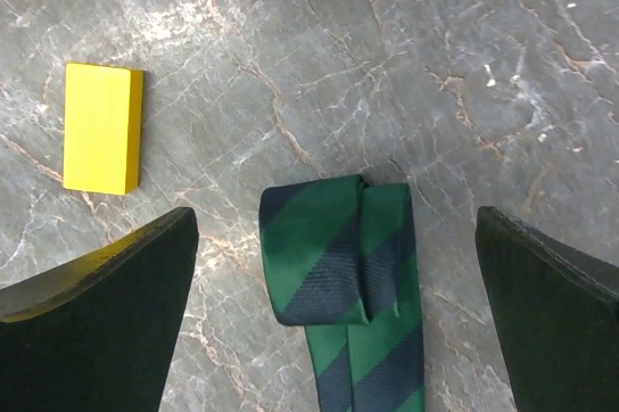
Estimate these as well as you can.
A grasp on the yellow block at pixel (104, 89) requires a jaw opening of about 28 mm.
